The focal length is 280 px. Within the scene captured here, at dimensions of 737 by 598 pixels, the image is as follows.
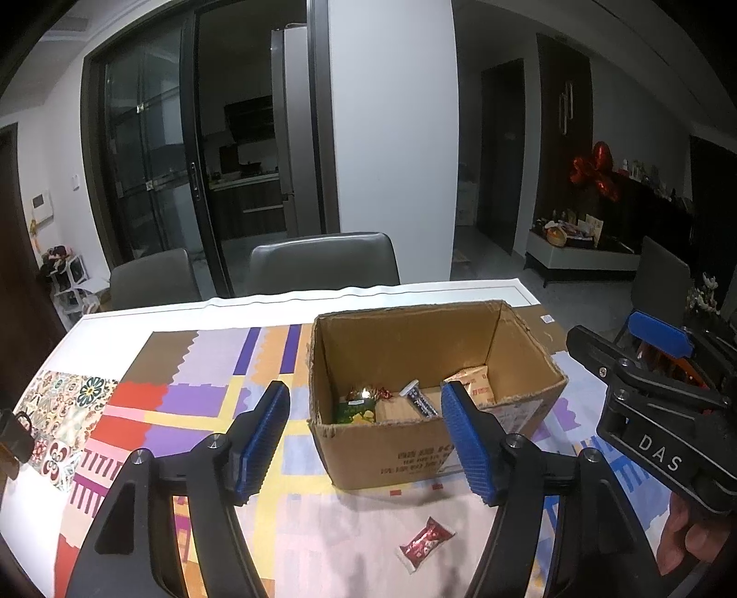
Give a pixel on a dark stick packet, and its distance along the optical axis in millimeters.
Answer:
(420, 399), 366 millimeters

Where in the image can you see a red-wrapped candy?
[426, 544]

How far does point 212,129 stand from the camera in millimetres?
2560

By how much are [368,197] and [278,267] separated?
783 millimetres

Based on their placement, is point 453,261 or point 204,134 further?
point 204,134

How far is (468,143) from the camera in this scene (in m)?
2.92

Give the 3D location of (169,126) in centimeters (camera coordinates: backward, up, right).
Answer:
(-102.1, 102.7, -107.5)

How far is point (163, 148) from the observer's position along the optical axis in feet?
3.56

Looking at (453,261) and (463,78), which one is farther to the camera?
(463,78)

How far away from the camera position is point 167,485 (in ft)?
0.20

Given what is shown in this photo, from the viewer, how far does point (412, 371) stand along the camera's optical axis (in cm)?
37.6

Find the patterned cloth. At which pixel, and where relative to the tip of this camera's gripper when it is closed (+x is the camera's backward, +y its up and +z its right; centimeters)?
(197, 396), offset (-27.2, -10.6, -28.1)

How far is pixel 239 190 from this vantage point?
9.554 feet

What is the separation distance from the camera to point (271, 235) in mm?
3124

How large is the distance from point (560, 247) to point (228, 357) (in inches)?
94.03

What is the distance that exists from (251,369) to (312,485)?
243mm

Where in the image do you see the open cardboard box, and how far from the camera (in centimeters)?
(433, 456), 24.2 centimeters

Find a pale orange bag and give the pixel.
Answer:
[470,381]

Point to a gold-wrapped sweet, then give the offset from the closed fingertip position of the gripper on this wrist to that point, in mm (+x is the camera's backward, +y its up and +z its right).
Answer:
(367, 393), offset (-243, -75, 3)

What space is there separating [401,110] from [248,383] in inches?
49.74

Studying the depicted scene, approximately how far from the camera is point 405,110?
1047mm

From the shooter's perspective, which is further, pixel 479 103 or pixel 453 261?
pixel 479 103

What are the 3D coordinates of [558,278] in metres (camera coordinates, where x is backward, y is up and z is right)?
(-2.140, 0.308, 1.757)
